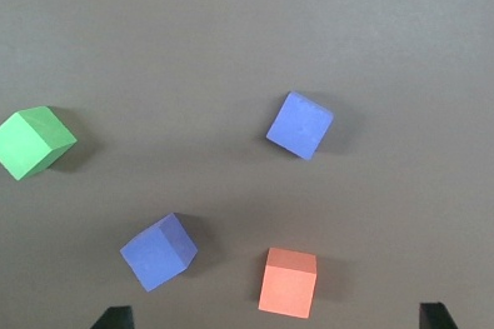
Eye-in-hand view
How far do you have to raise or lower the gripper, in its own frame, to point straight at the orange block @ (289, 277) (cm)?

Down 16.2 centimeters.

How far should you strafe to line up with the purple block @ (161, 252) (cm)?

Left 16.1 centimeters.

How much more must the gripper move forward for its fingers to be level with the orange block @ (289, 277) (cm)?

Roughly 40.8 centimeters.

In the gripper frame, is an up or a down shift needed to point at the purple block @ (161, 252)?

Down.

